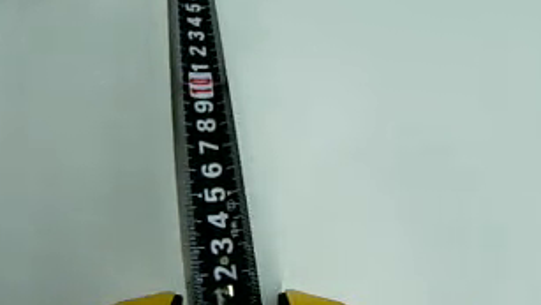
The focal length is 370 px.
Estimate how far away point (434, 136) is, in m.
0.162
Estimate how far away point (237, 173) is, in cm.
14.4
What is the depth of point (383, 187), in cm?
15.2
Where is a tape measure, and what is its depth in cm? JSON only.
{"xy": [222, 284], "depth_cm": 12.1}
